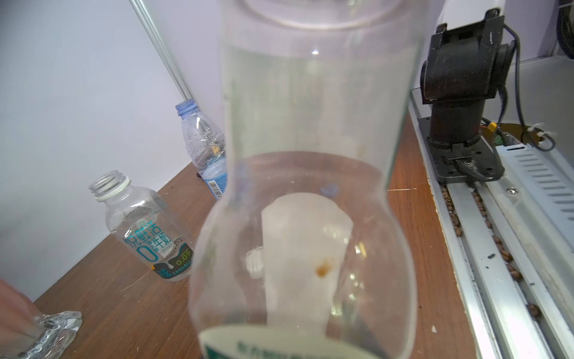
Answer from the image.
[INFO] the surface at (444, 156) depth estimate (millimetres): 297
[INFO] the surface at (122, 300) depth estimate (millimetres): 315
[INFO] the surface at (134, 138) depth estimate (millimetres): 588
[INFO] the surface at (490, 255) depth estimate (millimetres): 197
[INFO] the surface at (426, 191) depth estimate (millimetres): 280
